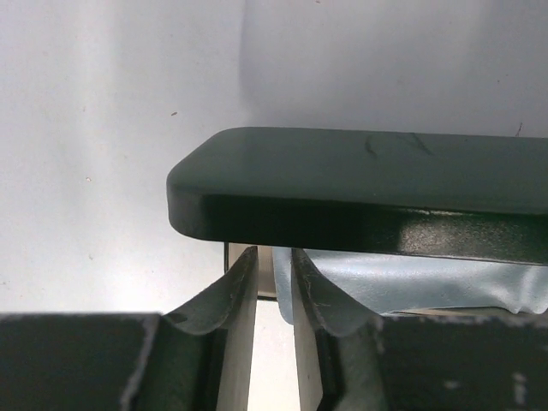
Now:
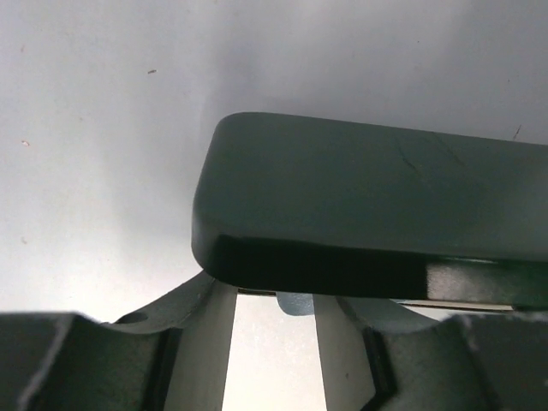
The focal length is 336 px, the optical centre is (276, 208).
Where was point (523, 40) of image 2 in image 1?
[504, 41]
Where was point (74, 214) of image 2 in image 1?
[125, 233]
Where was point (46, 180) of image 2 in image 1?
[104, 207]
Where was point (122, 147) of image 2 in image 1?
[156, 176]
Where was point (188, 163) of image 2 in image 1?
hidden
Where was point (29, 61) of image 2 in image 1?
[89, 117]
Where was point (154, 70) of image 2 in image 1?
[175, 112]
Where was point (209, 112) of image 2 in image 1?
hidden
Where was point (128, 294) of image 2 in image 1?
[170, 301]
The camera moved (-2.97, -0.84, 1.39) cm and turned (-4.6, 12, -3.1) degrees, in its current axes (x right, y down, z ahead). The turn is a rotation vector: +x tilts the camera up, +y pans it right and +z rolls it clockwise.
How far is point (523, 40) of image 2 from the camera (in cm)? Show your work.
In image 1: (504, 41)
Lens distortion: small
Corrected for the turn = (504, 41) rotated by (4.6, -12, 3.1) degrees = (428, 37)
Shift in x = 428 - 523 = -95 px
Pixels from centre = 428 - 276 = 152 px
Depth = (focal length × move right - pixels from centre × move ahead) / shift = (336 × (-2.97) - 152 × 1.39) / (-95) = (-997.92 - 211.28) / (-95) = -1209.2 / (-95) = 12.7 cm
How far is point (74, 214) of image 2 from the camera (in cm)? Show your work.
In image 1: (125, 233)
Lens distortion: small
Corrected for the turn = (125, 233) rotated by (4.6, -12, 3.1) degrees = (30, 196)
Shift in x = 30 - 74 = -44 px
Pixels from centre = 30 - 276 = -246 px
Depth = (focal length × move right - pixels from centre × move ahead) / shift = (336 × (-2.97) - (-246) × 1.39) / (-44) = (-997.92 - (-341.94)) / (-44) = -655.98 / (-44) = 14.9 cm
